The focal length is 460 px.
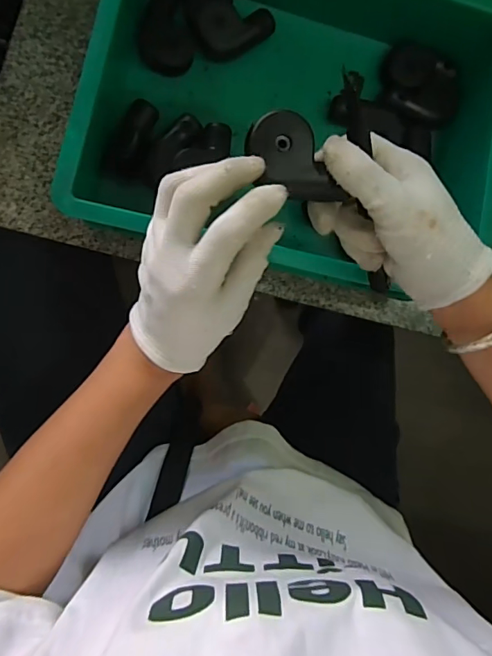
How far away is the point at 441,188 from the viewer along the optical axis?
274 millimetres

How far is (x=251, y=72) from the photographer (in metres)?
0.41

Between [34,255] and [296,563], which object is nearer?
[296,563]

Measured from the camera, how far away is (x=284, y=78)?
0.42 metres

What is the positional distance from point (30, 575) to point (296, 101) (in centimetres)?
42.6

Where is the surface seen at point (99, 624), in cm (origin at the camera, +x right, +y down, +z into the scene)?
(-8.6, 17.0, 29.5)

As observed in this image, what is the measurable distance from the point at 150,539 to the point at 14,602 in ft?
0.30

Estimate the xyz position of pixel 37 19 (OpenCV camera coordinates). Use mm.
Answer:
(-181, -269, 370)

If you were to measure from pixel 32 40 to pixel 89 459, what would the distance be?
347 mm

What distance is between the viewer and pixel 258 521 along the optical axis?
38.1cm

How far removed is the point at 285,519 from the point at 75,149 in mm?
326

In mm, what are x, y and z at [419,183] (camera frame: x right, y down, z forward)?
(104, -88, 270)

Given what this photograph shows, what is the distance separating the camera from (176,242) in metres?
0.25

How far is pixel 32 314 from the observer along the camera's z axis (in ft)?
1.46

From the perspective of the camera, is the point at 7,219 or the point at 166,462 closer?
the point at 7,219

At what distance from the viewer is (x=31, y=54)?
1.217ft

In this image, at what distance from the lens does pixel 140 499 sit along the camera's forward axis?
43.1 cm

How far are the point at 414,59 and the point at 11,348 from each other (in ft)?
1.54

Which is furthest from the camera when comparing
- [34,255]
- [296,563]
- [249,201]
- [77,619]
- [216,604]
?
[34,255]

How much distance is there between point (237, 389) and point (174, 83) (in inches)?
34.30

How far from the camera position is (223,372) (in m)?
1.17

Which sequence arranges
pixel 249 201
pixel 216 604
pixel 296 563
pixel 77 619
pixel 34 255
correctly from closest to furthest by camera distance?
pixel 249 201
pixel 216 604
pixel 77 619
pixel 296 563
pixel 34 255
